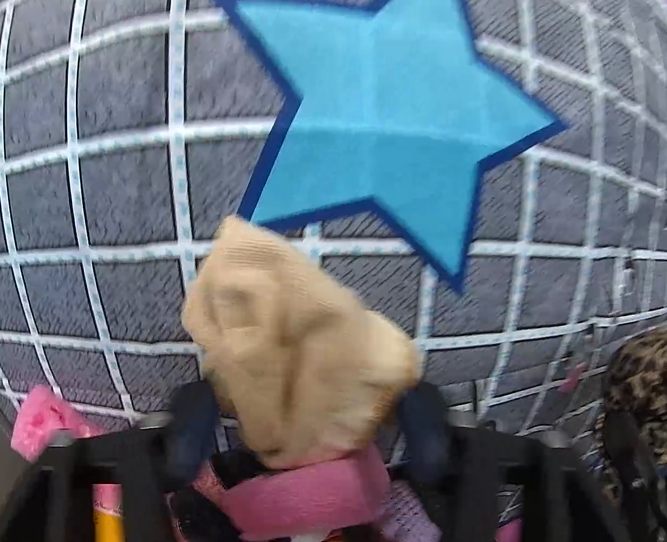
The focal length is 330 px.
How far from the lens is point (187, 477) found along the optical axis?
6.4cm

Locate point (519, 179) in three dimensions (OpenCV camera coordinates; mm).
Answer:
(70, -34, 107)

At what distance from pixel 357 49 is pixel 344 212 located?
5.3 centimetres

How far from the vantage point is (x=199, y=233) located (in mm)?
101

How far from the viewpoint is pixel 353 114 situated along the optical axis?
0.309 feet

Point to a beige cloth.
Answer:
[293,334]

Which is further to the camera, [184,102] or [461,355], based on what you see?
[461,355]

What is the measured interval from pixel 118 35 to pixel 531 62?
0.15m

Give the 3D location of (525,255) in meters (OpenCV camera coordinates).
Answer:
(0.078, -0.006, 0.118)

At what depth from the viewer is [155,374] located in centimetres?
11.8

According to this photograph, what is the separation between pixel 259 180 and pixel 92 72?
2.87 inches

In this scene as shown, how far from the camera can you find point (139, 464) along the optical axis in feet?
0.19

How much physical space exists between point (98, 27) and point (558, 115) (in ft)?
0.57

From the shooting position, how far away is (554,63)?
91 millimetres

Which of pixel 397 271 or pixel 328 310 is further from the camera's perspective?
pixel 397 271

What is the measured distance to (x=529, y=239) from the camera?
0.12 meters

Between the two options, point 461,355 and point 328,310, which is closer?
point 328,310

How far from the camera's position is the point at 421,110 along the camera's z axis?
96 millimetres
